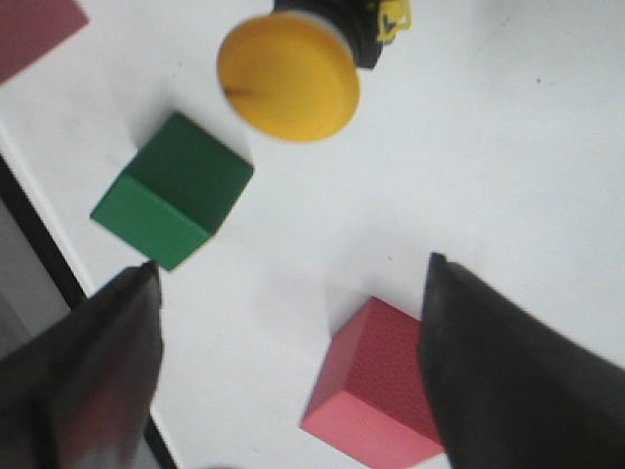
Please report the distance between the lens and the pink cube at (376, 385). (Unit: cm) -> Around 25.9 centimetres.
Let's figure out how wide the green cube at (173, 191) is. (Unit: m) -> Around 0.046 metres.
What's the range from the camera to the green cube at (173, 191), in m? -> Around 0.228 metres.
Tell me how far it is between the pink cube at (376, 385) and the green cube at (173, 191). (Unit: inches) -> Around 5.2 inches.
